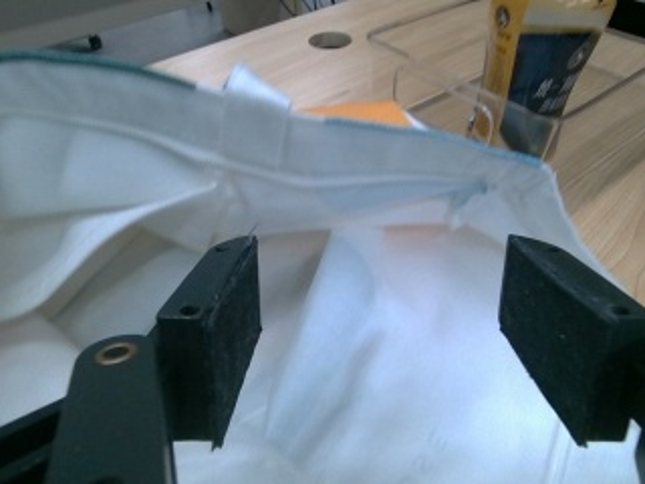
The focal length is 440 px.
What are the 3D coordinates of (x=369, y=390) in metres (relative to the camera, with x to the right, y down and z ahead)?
(0.019, 0.060, 0.177)

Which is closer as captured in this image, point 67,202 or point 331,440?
point 331,440

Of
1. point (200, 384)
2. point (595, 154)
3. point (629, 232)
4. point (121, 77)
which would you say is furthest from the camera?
point (595, 154)

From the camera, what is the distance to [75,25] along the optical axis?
4.074ft

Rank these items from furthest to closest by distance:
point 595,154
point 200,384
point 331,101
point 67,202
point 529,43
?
point 331,101 → point 595,154 → point 529,43 → point 67,202 → point 200,384

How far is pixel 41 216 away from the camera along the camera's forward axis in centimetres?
19.3

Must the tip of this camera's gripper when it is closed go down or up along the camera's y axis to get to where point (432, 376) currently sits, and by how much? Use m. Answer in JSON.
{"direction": "down", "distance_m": 0.051}

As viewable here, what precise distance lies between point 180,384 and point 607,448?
0.192 metres

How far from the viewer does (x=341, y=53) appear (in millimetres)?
473

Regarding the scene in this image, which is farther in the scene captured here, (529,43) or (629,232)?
(629,232)

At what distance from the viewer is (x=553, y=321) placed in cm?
8.1

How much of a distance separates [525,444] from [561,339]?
0.136 m

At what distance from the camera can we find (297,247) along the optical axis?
0.251 m

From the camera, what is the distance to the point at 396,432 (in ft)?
0.577

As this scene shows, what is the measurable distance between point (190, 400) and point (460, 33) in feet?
1.757

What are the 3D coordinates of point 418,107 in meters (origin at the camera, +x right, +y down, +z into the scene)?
(0.086, -0.121, 0.391)

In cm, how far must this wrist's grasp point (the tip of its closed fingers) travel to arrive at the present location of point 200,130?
10.0

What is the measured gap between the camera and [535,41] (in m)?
0.226

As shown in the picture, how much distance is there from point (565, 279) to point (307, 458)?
12.3 centimetres

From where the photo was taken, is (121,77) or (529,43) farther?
(529,43)

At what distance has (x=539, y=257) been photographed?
88 millimetres

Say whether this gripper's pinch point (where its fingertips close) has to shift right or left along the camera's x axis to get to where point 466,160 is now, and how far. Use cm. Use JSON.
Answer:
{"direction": "right", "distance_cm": 4.6}

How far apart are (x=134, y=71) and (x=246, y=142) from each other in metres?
0.047

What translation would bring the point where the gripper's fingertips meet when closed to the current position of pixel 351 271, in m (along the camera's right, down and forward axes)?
(0.000, 0.006, 0.086)

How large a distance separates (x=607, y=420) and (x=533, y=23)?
21.3 cm

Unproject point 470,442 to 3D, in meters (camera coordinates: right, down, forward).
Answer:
(0.063, 0.086, 0.184)

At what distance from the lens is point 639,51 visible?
1.309 feet
